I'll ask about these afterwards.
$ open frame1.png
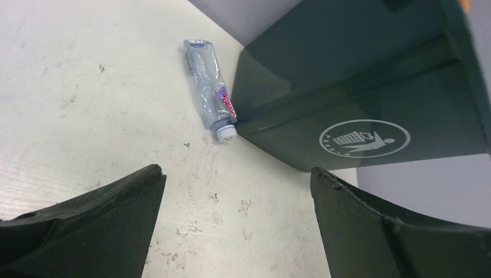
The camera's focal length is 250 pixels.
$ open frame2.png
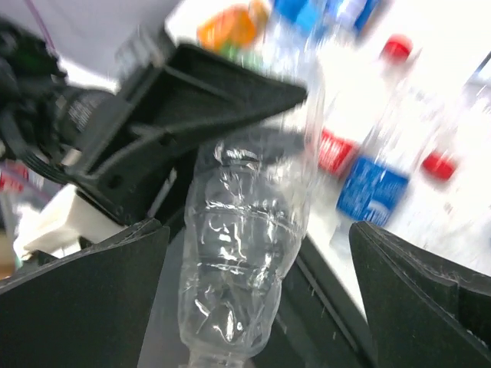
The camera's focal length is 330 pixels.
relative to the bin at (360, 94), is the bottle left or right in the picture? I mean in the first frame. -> Left.
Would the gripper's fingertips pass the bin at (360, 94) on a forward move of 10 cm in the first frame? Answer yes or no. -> No.
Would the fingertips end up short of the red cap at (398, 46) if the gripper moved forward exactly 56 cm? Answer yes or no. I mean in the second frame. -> No.
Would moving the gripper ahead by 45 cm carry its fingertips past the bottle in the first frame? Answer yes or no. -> Yes.
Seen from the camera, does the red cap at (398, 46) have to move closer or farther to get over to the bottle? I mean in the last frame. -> Closer.
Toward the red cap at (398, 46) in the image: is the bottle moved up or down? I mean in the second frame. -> Up.
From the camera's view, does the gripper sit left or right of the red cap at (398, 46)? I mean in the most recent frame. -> Left.
